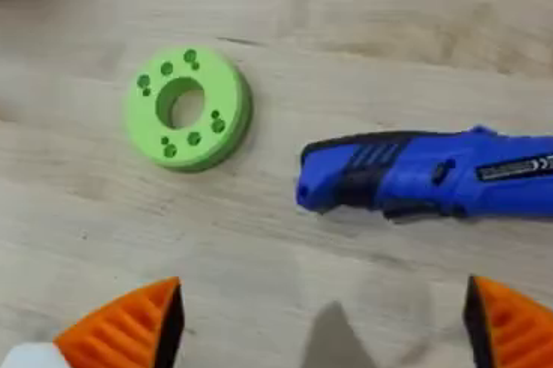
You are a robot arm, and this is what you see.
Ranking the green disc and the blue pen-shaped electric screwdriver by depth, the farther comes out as the green disc.
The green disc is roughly 8.6 cm across.
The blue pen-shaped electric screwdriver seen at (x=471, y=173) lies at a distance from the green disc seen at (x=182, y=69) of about 21.2 cm.
